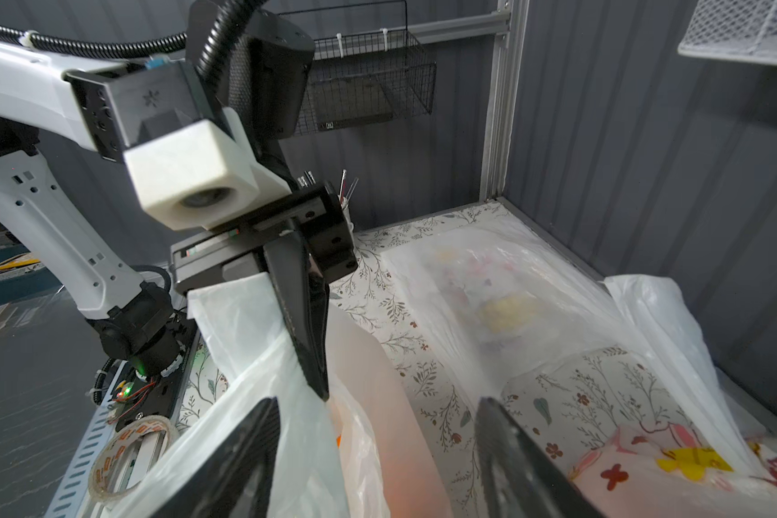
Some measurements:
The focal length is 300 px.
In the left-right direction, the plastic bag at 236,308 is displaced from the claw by seven centimetres to the left.
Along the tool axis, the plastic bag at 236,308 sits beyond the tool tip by five centimetres.
